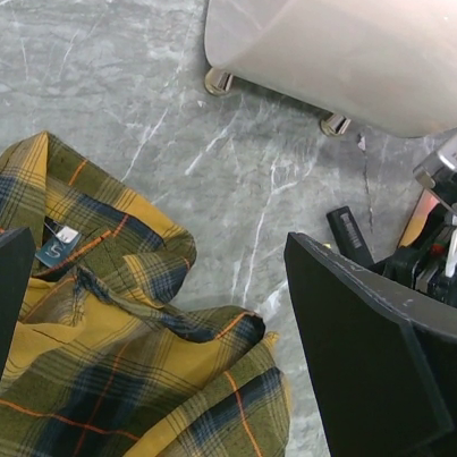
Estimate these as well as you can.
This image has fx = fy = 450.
Relative to my gripper, is the plaid cloth located at <115, 372> on the left or the right?
left
What is the depth gap between the gripper fingertips and the plaid cloth located at <115, 372>, along the approach direction only in millimetres?
13
